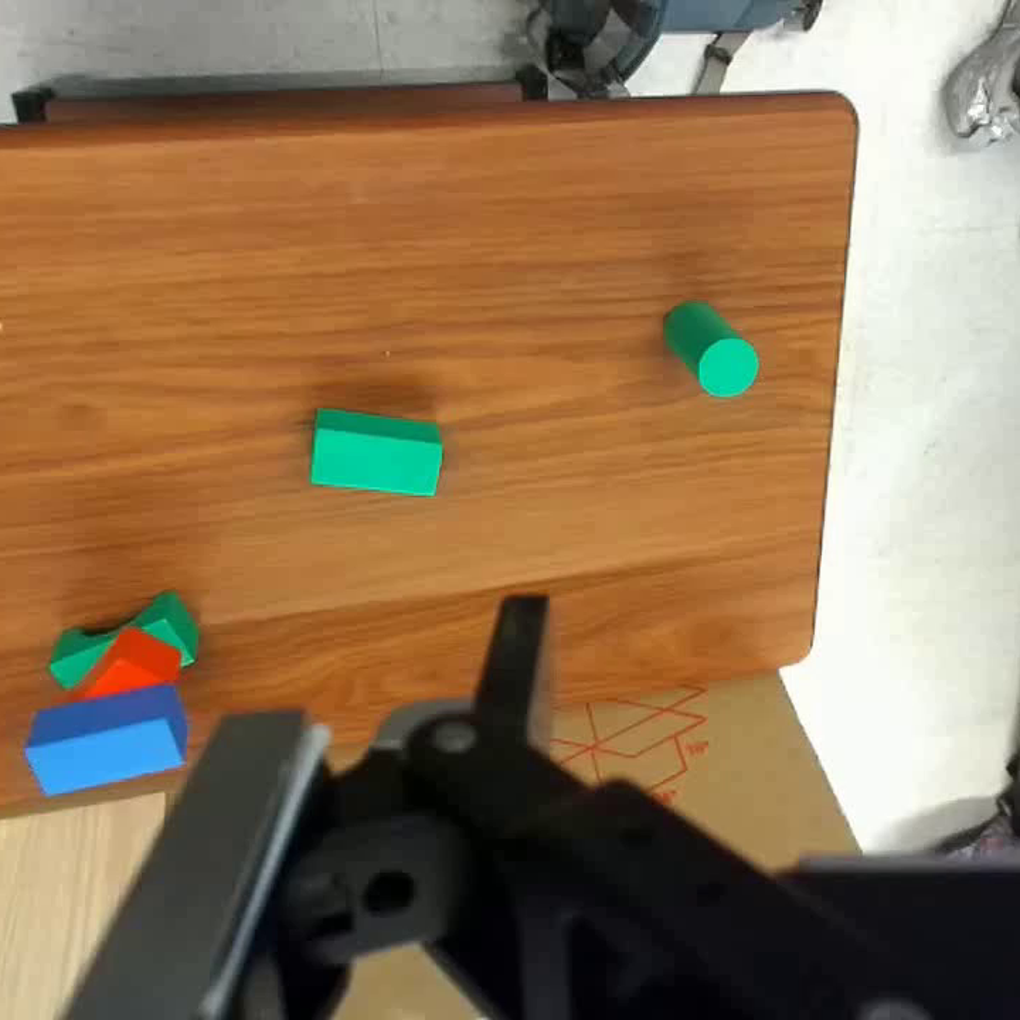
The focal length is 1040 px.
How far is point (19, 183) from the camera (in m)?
0.429
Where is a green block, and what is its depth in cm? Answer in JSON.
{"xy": [376, 451], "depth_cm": 49.7}
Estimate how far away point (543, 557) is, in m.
0.581
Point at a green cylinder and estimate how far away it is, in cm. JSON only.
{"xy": [710, 344], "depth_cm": 49.0}
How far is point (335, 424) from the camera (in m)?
0.495
